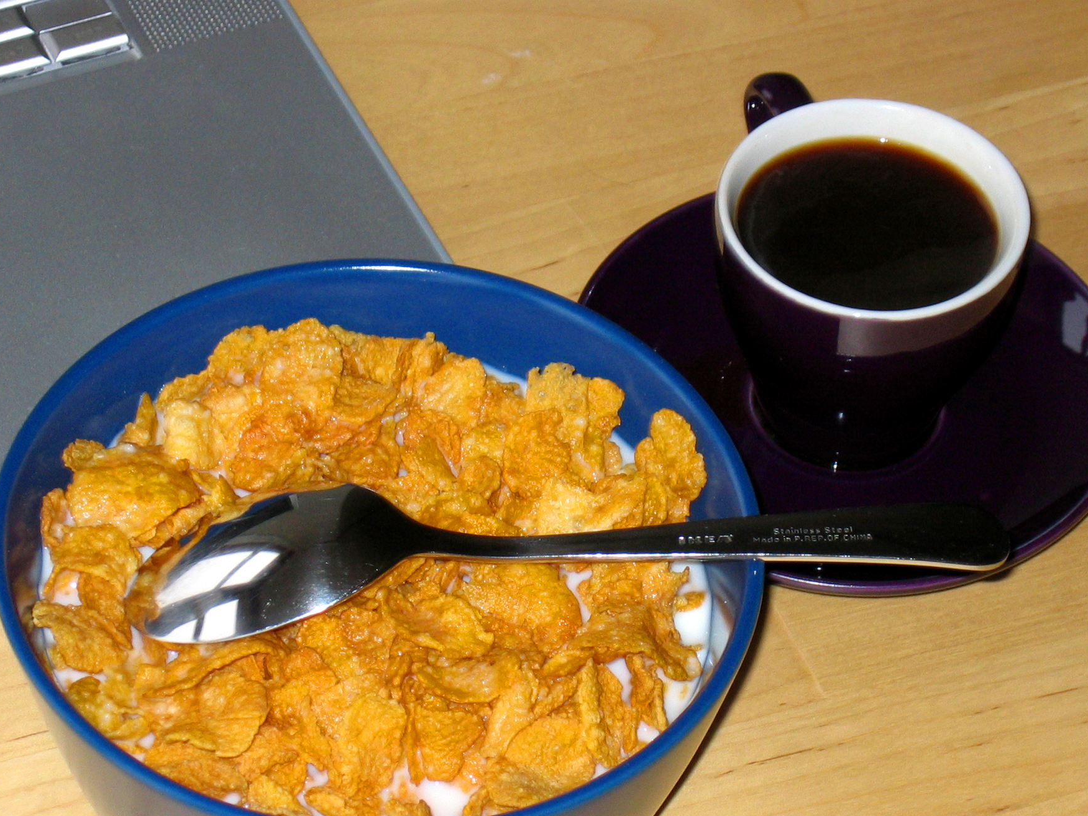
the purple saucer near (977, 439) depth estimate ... 393 millimetres
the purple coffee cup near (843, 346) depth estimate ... 351 millimetres
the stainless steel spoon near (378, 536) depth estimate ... 337 millimetres
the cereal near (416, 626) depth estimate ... 336 millimetres
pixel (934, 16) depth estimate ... 495 millimetres
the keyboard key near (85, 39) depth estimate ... 440 millimetres
